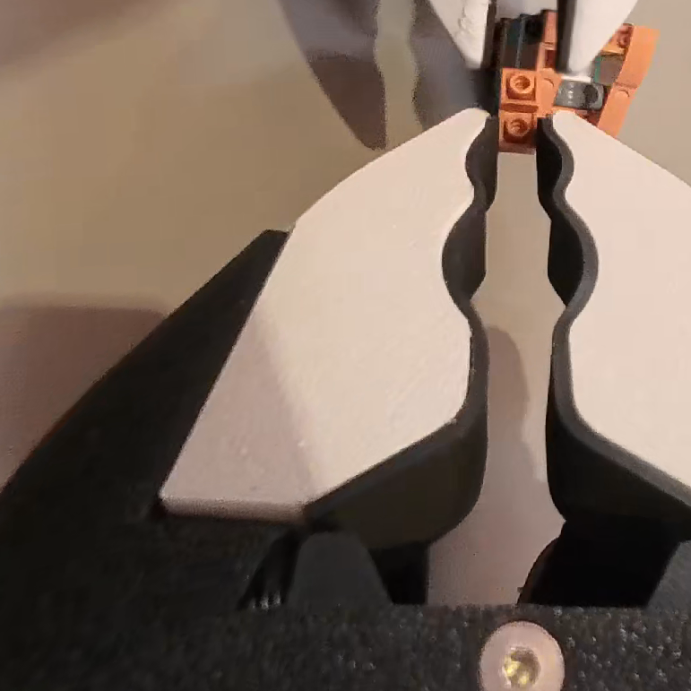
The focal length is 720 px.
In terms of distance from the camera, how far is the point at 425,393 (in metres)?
0.08

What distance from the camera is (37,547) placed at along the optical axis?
0.243 feet

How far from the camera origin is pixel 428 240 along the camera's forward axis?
0.09m

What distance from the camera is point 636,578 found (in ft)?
0.61

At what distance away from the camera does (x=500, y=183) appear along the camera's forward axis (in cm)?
20.8
